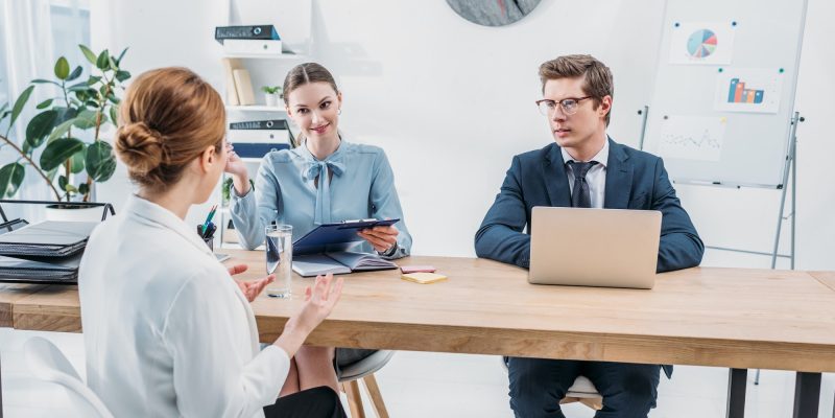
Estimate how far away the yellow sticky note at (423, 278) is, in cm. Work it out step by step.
Edges: (402, 278), (446, 278)
Real size ≈ 10.6 cm
Size in pixels = 446 − 402 = 44 px
Focal length ≈ 650 px
Distance from the camera = focal length × real size ÷ size in pixels = 650 × 10.6 ÷ 44 = 156.6 cm
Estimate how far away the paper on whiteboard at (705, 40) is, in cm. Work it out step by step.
Edges: (669, 43), (733, 43)
Real size ≈ 29.4 cm
Size in pixels = 733 − 669 = 64 px
Distance from the camera = focal length × real size ÷ size in pixels = 650 × 29.4 ÷ 64 = 298.6 cm
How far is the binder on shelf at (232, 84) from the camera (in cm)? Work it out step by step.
Edges: (231, 58), (231, 105)
Real size ≈ 25.2 cm
Size in pixels = 105 − 58 = 47 px
Distance from the camera = focal length × real size ÷ size in pixels = 650 × 25.2 ÷ 47 = 348.5 cm
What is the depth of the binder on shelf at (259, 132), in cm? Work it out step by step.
Edges: (228, 130), (290, 131)
Real size ≈ 32.6 cm
Size in pixels = √((290 − 228)² + (131 − 130)²) = 62 px
Distance from the camera = focal length × real size ÷ size in pixels = 650 × 32.6 ÷ 62 = 341.8 cm
